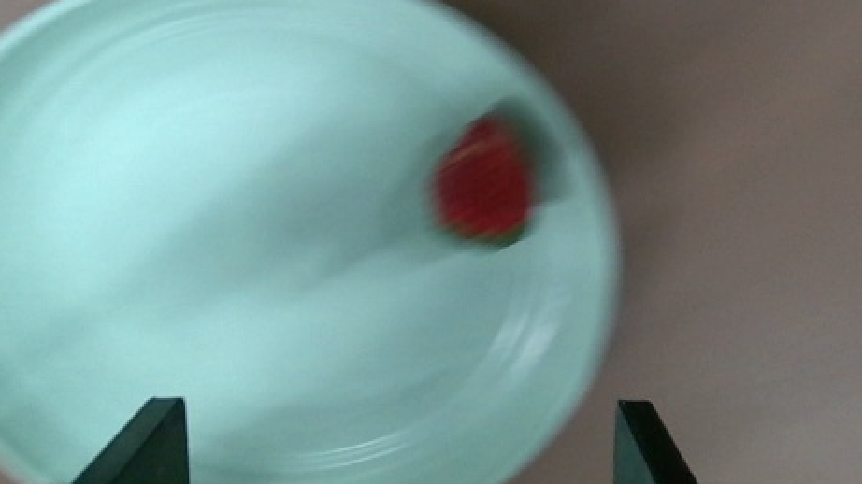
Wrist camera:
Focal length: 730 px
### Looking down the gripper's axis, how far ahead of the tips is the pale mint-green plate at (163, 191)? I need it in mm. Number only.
53

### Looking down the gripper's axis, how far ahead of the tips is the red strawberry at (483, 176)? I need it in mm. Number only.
39

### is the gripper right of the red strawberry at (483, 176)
no

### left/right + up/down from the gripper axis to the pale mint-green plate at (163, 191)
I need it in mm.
left 74, up 43

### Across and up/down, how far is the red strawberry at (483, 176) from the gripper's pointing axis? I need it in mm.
right 20, up 50

